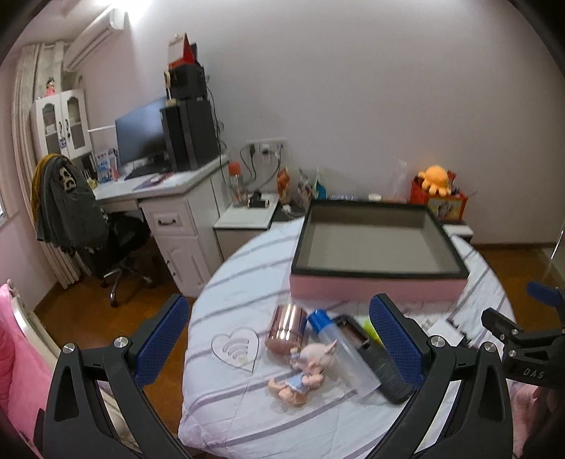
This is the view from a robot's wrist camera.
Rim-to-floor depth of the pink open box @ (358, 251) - 5 cm
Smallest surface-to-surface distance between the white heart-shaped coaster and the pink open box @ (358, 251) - 8 cm
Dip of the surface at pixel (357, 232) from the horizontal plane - 1°
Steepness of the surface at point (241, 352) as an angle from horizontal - 0°
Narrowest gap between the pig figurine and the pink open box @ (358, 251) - 10 cm
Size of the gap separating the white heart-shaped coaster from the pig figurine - 4 cm
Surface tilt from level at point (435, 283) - 85°
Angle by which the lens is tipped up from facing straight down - 58°
